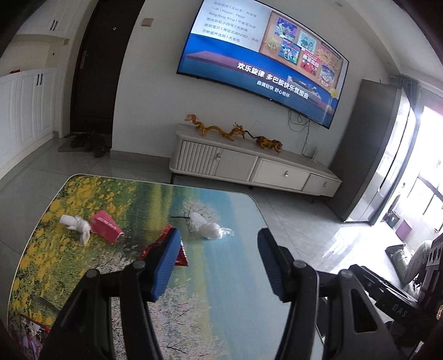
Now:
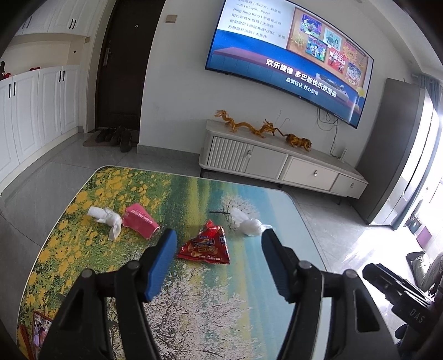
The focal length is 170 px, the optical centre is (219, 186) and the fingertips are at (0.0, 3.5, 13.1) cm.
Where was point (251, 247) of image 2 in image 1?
[211, 250]
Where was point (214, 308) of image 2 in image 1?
[175, 307]
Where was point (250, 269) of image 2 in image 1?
[209, 271]
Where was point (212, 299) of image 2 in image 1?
[172, 299]
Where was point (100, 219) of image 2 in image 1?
[71, 226]
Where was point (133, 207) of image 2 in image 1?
[100, 214]
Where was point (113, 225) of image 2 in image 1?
[82, 231]
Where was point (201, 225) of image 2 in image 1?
[161, 230]
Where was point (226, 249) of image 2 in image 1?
[183, 252]
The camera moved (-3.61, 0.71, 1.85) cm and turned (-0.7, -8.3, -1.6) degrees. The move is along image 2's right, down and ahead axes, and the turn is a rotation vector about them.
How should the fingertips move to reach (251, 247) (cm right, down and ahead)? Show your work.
Match in image 1: (211, 250)
Lens distortion: too large to triangulate
Depth by eye: about 31.1 cm
Right of the camera: about 6.3 cm
Down from the camera: about 11.9 cm
From the fingertips = (right, down, depth) - fingertips = (6.3, 11.9, 31.1) - (0.0, 3.5, 13.1) = (6.3, 8.4, 18.0) cm
If I closed now, would that point be between the fingertips? no
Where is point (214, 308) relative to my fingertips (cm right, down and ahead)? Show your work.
Match in image 1: (175, 307)
Lens distortion: too large to triangulate
Depth by eye: about 20.0 cm
Right of the camera: about -0.7 cm
Down from the camera: about 17.7 cm
From the fingertips = (right, down, depth) - fingertips = (-0.7, 17.7, 20.0) - (0.0, 3.5, 13.1) = (-0.7, 14.2, 6.9) cm
If I closed now, would that point be between the fingertips? no
